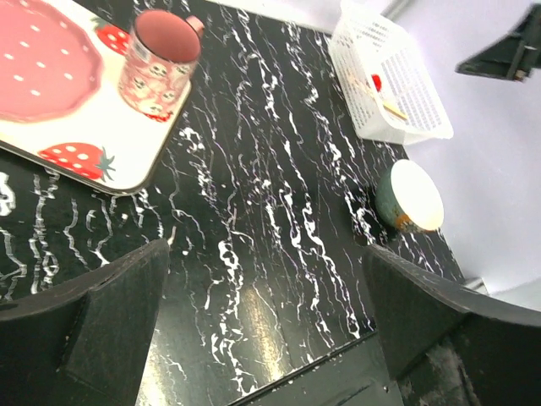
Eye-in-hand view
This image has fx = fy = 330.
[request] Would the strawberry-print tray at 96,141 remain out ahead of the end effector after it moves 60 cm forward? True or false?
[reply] False
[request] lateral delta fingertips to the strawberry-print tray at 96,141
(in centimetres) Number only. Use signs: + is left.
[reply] +23.2
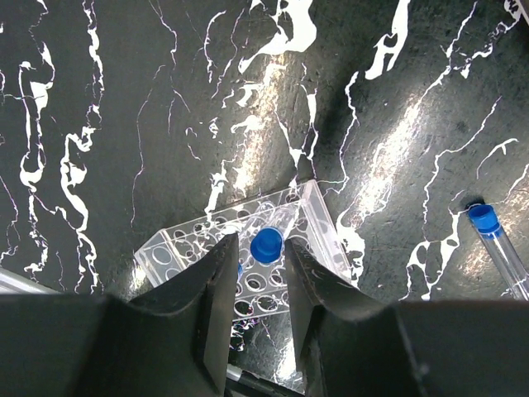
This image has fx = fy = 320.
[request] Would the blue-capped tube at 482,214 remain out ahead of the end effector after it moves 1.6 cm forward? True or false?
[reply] True
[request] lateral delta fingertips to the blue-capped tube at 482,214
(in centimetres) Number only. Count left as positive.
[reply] -12.7
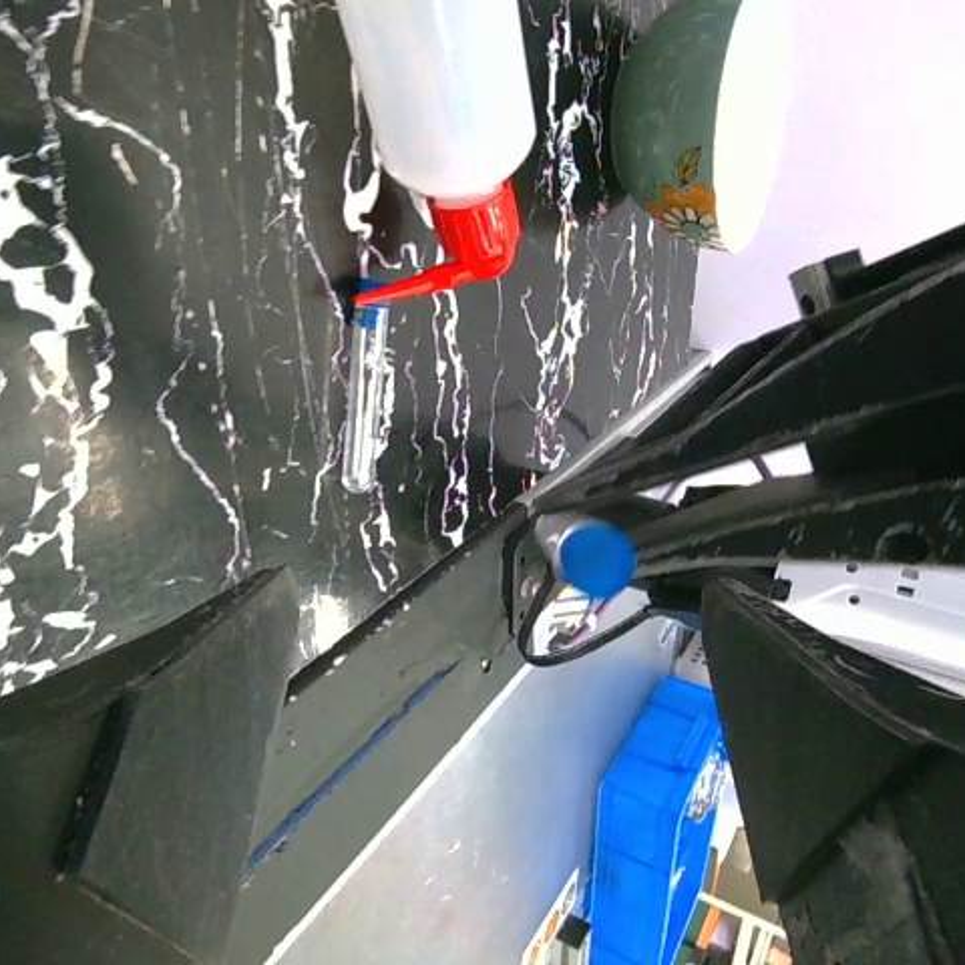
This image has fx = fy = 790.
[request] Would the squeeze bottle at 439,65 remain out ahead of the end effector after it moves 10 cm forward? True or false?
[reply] True
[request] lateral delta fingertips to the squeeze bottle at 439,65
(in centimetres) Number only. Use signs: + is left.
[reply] +2.3
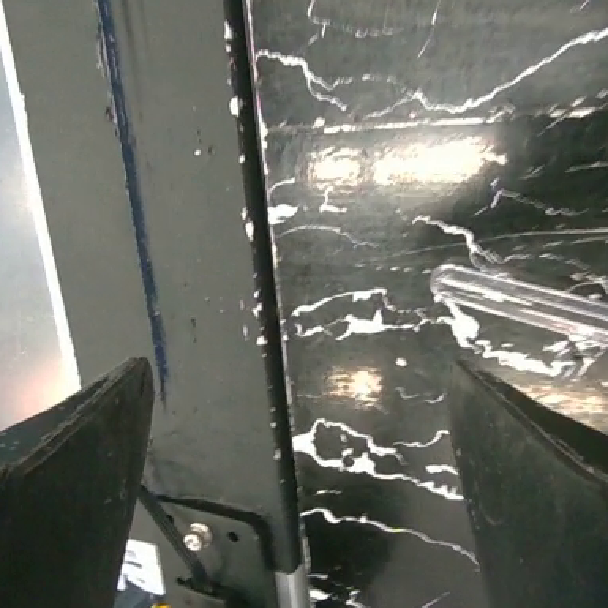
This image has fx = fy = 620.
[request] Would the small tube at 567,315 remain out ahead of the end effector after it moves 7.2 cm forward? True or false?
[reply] False
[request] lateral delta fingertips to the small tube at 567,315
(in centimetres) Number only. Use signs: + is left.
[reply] -9.3
